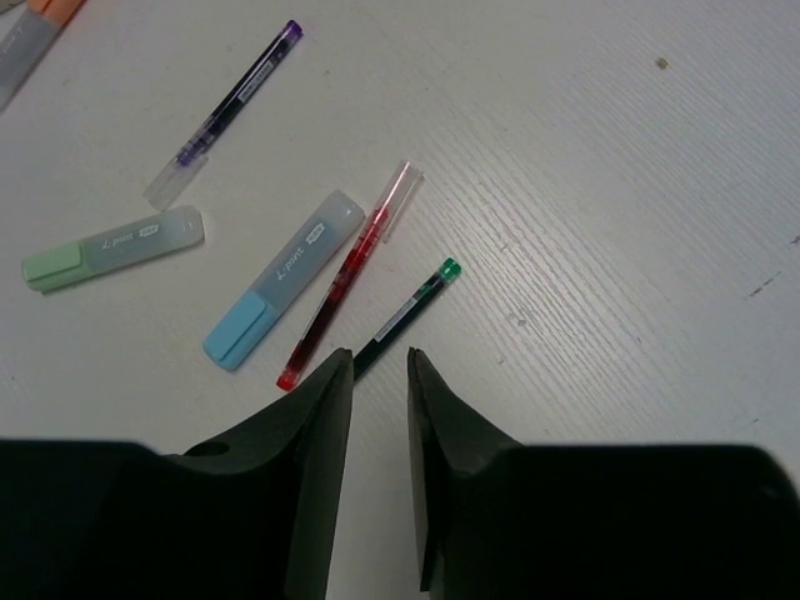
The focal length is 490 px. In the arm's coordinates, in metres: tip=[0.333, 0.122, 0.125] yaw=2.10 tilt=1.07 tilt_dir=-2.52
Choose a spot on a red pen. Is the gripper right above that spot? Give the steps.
Red pen: at (406, 180)
Spot straight below the gripper: (425, 376)
Gap right in the picture: about -0.009 m
Gap up in the picture: about 0.107 m
Picture right, in the arm's axes = (cos(yaw), sin(yaw)) = (cos(2.10), sin(2.10)) = (-0.505, 0.863)
Picture up, in the arm's axes = (-sin(yaw), cos(yaw)) = (-0.863, -0.505)
Move = gap right * picture right + gap up * picture up = -0.009 * (-0.505, 0.863) + 0.107 * (-0.863, -0.505) = (-0.088, -0.062) m
Goal = tip + move = (0.333, 0.122) + (-0.088, -0.062) = (0.245, 0.060) m
Distance to move = sqrt((-0.088)^2 + (-0.062)^2) = 0.108 m
Lined up (within 0.02 m)? 0.108 >= 0.02, so no
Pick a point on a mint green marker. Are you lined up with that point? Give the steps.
Mint green marker: at (168, 231)
Spot straight below the gripper: (425, 376)
Gap right in the picture: about -0.151 m
Gap up in the picture: about 0.085 m
Picture right, in the arm's axes = (cos(yaw), sin(yaw)) = (cos(2.10), sin(2.10)) = (-0.505, 0.863)
Picture up, in the arm's axes = (-sin(yaw), cos(yaw)) = (-0.863, -0.505)
Move = gap right * picture right + gap up * picture up = -0.151 * (-0.505, 0.863) + 0.085 * (-0.863, -0.505) = (0.003, -0.173) m
Goal = tip + move = (0.333, 0.122) + (0.003, -0.173) = (0.336, -0.051) m
Distance to move = sqrt(0.003^2 + (-0.173)^2) = 0.173 m
Lined up (within 0.02 m)? 0.173 >= 0.02, so no
